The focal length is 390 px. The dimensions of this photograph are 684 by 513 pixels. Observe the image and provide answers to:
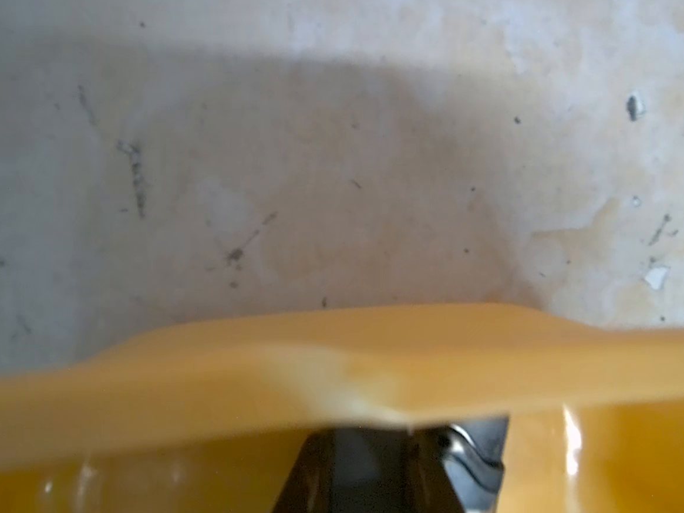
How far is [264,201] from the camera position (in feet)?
0.316

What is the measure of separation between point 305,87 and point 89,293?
0.066 meters

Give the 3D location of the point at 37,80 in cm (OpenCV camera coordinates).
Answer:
(-6.6, -3.6, 9.0)

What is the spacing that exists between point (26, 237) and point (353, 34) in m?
0.086

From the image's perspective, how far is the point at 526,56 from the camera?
0.319ft

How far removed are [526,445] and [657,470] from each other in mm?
30

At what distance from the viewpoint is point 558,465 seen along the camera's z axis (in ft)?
0.359

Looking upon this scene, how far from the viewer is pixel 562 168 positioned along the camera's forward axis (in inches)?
4.00

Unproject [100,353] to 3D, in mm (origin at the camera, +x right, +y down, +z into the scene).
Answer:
(-54, 20, 97)

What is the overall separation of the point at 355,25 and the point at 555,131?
0.059 metres

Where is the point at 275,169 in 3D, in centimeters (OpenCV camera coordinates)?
(-1.6, -2.0, 9.6)

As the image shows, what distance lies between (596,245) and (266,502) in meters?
0.108

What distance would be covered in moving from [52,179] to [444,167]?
90 mm

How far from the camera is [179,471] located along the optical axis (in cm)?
10.0

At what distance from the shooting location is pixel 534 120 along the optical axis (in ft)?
0.327

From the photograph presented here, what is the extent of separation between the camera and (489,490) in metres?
0.096

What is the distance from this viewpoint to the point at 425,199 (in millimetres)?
99

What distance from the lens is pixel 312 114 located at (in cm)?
9.5
